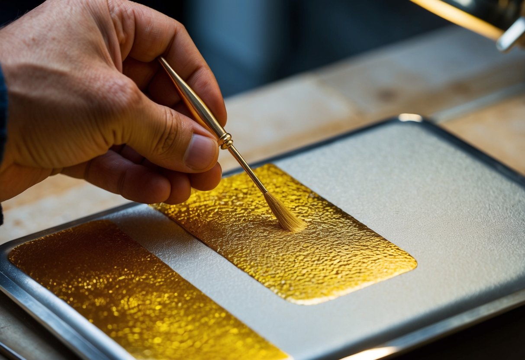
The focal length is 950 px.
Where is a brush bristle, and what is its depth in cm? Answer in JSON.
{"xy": [284, 214], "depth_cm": 46.3}
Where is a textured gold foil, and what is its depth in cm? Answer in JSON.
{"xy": [286, 252], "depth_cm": 44.6}
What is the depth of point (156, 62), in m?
0.513
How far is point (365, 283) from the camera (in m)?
0.426
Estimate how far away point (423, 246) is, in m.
0.448
